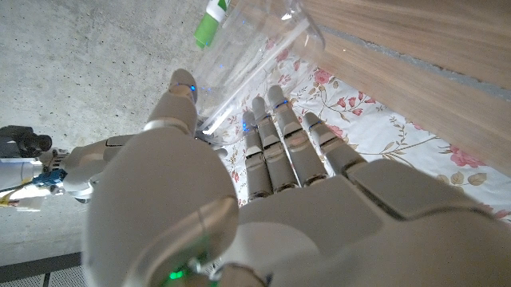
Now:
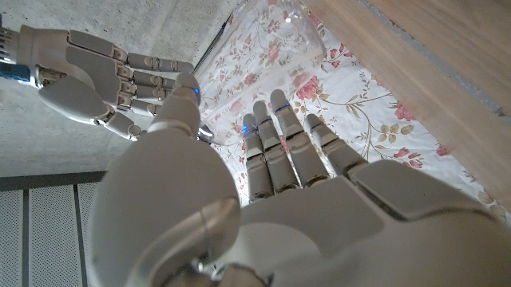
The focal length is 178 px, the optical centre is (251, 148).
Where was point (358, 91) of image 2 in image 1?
[392, 137]
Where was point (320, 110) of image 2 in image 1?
hidden
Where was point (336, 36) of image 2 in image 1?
[352, 85]
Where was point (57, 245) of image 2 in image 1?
out of view
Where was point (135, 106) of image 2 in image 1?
hidden
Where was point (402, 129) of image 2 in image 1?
[470, 179]
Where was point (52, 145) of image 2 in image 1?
[78, 223]
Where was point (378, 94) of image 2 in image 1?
[421, 139]
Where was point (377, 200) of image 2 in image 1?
on the gripper
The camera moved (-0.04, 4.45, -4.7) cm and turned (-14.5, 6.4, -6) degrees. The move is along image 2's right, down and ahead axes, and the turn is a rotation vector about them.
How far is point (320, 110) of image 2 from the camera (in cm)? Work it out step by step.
Match in image 1: hidden, so can't triangulate
Depth by eye ~ 55.0 cm
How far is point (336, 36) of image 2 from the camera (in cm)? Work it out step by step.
Match in image 1: (352, 85)
Lens distortion: small, but non-square pixels can throw off triangulation
Depth by eye ~ 49.2 cm
